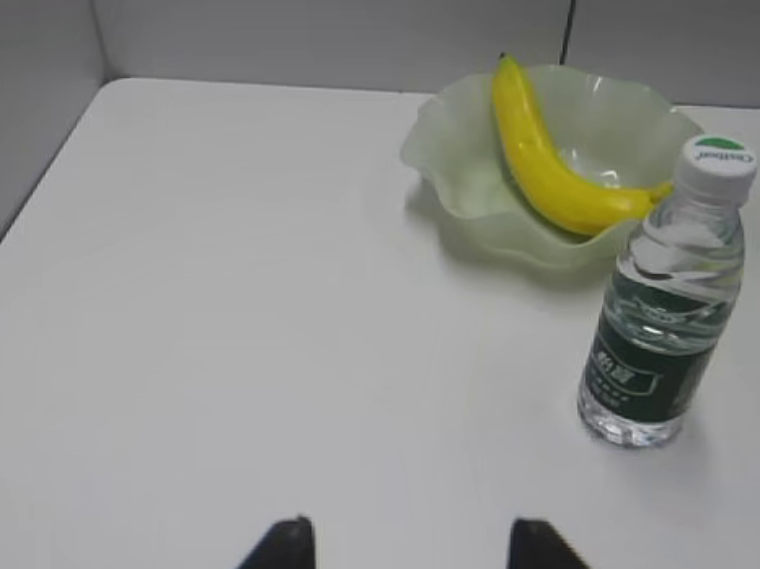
Prompt: How broad is the upright bottle in centimeters? Reply in plain English.
Response: About 5.7 cm, judging by the image.

Prompt: Estimate how far from the lens the plate is. [centimeters] Reply in plain English.
Response: About 60.9 cm from the camera.

Prompt: What depth does the camera see the banana at in centimeters? Reply in plain English.
Response: That's 57.2 cm.

Prompt: how far the banana at (547, 147) from the plate at (477, 172)
[centimeters] Reply in plain English.
Response: About 6.0 cm, straight-line.

